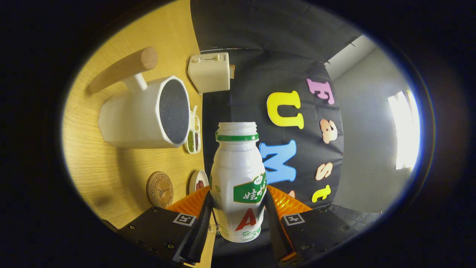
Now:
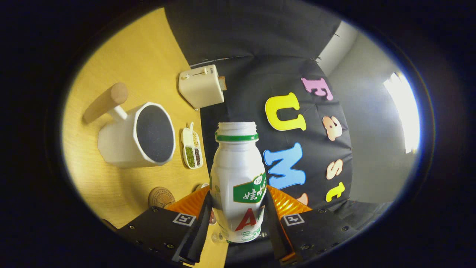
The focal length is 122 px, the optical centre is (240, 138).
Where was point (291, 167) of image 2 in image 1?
[284, 163]
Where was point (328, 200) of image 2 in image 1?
[313, 201]
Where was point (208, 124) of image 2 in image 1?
[208, 110]
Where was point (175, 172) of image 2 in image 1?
[174, 156]
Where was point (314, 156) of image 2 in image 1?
[306, 156]
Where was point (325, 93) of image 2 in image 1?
[327, 96]
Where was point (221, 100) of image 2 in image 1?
[227, 88]
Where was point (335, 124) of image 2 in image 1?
[332, 128]
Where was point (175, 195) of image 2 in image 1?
[173, 181]
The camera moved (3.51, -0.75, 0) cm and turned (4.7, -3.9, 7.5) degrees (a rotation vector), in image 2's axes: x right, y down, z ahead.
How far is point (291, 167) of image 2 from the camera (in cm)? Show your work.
In image 1: (284, 163)
Lens distortion: too large to triangulate
Depth ≈ 73.5 cm
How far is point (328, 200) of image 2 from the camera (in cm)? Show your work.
In image 1: (313, 201)
Lens distortion: too large to triangulate
Depth ≈ 69.0 cm
